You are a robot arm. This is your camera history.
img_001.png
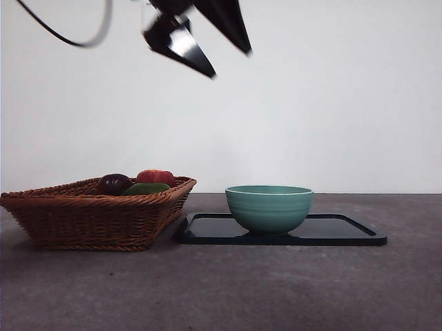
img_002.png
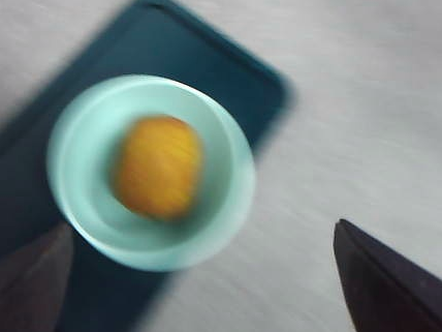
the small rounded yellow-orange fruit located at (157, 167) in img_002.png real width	6cm
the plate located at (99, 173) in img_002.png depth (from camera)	33cm
